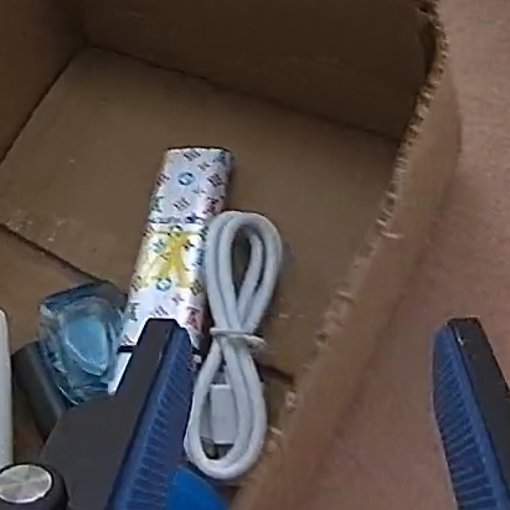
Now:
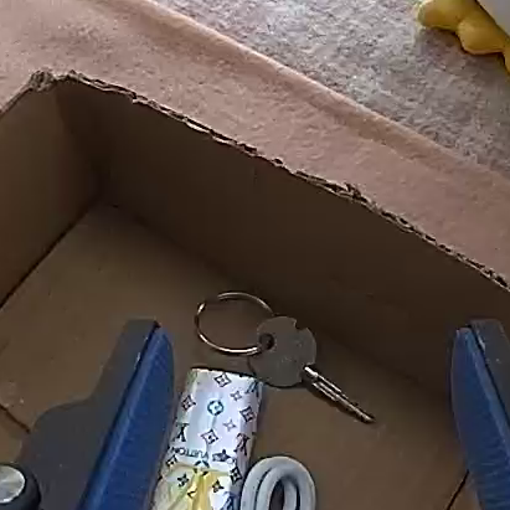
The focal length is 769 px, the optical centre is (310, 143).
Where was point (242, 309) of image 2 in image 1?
[211, 102]
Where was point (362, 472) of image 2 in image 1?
[328, 220]
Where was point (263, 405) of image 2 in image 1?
[231, 171]
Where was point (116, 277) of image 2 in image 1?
[101, 101]
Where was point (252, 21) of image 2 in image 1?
out of view
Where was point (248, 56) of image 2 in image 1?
out of view
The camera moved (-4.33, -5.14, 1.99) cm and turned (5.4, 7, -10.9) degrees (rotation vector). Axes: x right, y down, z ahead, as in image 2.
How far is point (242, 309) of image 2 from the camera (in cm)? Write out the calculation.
Match in image 1: (211, 102)
Lens distortion: small
With the camera's turn undone = (211, 102) rotated by (-5.4, -7, 10.9) degrees = (117, 147)
Parallax in y = 147 − 309 = -162 px
Pixels from centre = 147 − 143 = 4 px
Depth = (focal length × move down − pixels from centre × move ahead) / parallax = (769 × (-5.14) − 4 × 1.99) / (-162) = (-3952.66 − 7.96) / (-162) = -3960.62 / (-162) = 24.4 cm
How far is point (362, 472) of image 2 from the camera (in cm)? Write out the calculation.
Match in image 1: (328, 220)
Lens distortion: too large to triangulate
Depth by eye ≈ 20.4 cm
